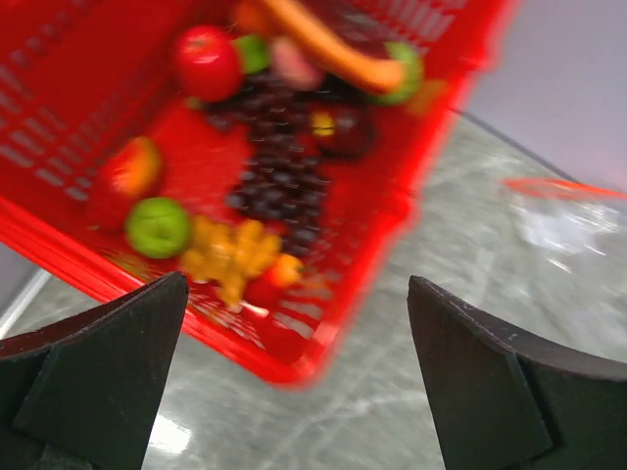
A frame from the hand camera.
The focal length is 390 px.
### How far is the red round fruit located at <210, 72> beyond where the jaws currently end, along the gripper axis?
13.0 inches

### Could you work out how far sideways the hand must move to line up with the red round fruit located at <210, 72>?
Left: 4.4 inches

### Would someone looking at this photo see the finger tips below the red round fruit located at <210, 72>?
Yes

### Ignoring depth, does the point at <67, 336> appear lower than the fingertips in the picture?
Yes

